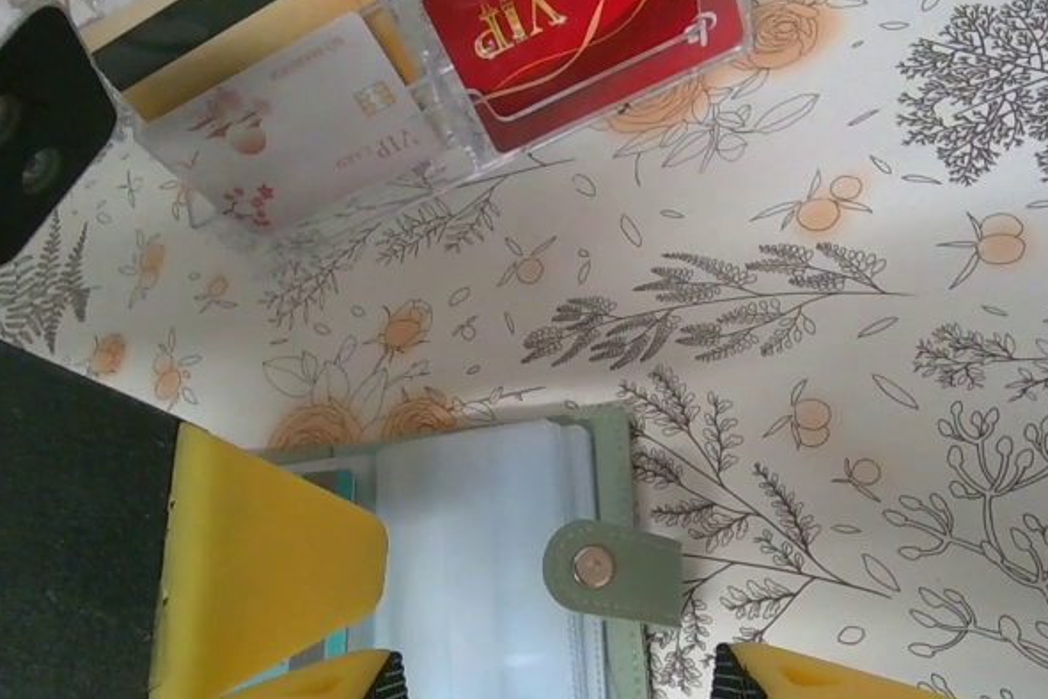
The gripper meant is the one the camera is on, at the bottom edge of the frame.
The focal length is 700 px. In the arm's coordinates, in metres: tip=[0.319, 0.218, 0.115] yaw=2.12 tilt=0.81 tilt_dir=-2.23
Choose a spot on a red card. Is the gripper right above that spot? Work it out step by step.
Red card: pixel (564, 32)
Spot straight below the gripper: (686, 655)
Gap right in the picture ≈ -0.019 m
Gap up in the picture ≈ 0.183 m
Picture right, in the arm's axes = (cos(yaw), sin(yaw)) = (cos(2.12), sin(2.12)) = (-0.522, 0.853)
Picture up, in the arm's axes = (-sin(yaw), cos(yaw)) = (-0.853, -0.522)
Move = gap right × picture right + gap up × picture up = -0.019 × (-0.522, 0.853) + 0.183 × (-0.853, -0.522) = (-0.146, -0.112) m
Target = tip + move = (0.319, 0.218) + (-0.146, -0.112) = (0.173, 0.106) m
Distance to move = √((-0.146)² + (-0.112)²) = 0.184 m
Lined up (within 0.02 m)? 0.184 ≥ 0.02, so no
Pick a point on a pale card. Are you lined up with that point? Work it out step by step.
Pale card: pixel (289, 123)
Spot straight below the gripper: (686, 655)
Gap right in the picture ≈ -0.114 m
Gap up in the picture ≈ 0.170 m
Picture right, in the arm's axes = (cos(yaw), sin(yaw)) = (cos(2.12), sin(2.12)) = (-0.522, 0.853)
Picture up, in the arm's axes = (-sin(yaw), cos(yaw)) = (-0.853, -0.522)
Move = gap right × picture right + gap up × picture up = -0.114 × (-0.522, 0.853) + 0.170 × (-0.853, -0.522) = (-0.086, -0.186) m
Target = tip + move = (0.319, 0.218) + (-0.086, -0.186) = (0.233, 0.032) m
Distance to move = √((-0.086)² + (-0.186)²) = 0.205 m
Lined up (within 0.02 m)? 0.205 ≥ 0.02, so no
